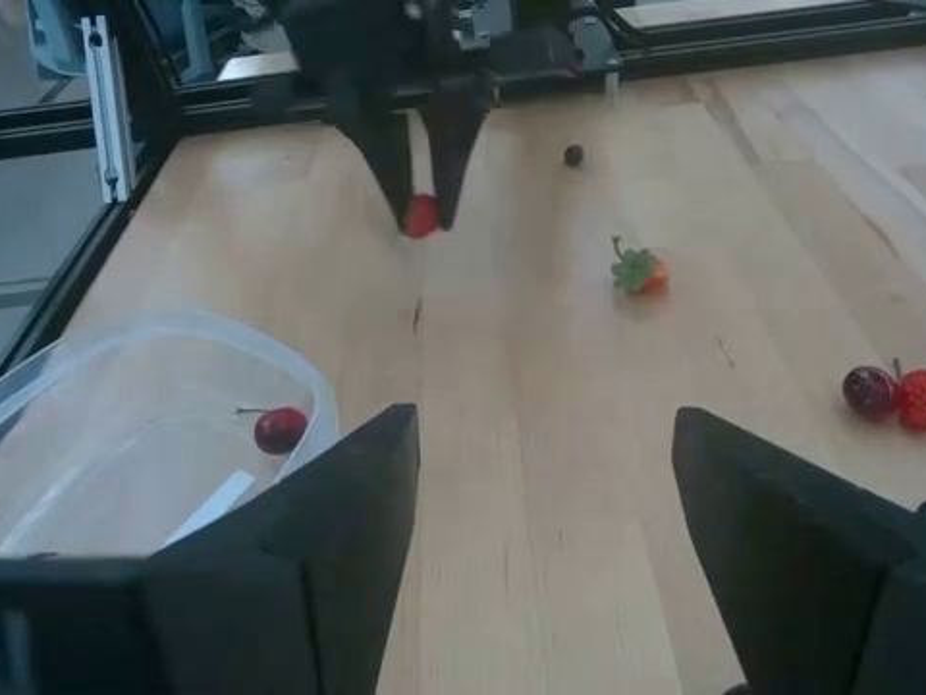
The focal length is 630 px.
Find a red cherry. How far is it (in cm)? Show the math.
Location: (282, 423)
Endpoints: (255, 431), (303, 431)
Span in pixels = 303 − 255 = 48 px
Physical span ≈ 2.4 cm
Distance from the camera = focal length × physical span ÷ span in pixels = 630 × 2.4 ÷ 48 = 31.5 cm
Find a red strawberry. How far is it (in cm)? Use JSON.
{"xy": [925, 387], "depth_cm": 28.0}
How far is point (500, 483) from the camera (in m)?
0.289
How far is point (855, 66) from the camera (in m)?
0.558
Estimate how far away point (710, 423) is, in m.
0.099
